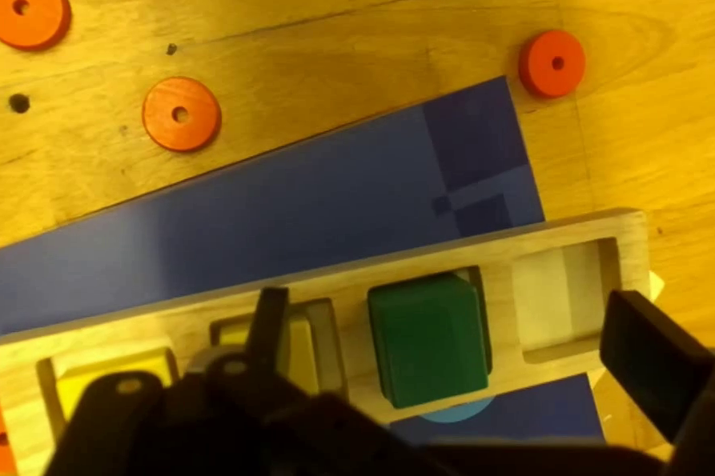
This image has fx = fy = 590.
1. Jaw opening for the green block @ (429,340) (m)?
0.04 m.
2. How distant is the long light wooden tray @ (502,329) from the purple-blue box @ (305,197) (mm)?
82 mm.
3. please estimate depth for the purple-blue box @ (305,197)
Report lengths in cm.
19 cm.
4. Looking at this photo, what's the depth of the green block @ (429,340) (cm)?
18 cm.
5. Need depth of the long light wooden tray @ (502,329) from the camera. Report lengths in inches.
8 in.
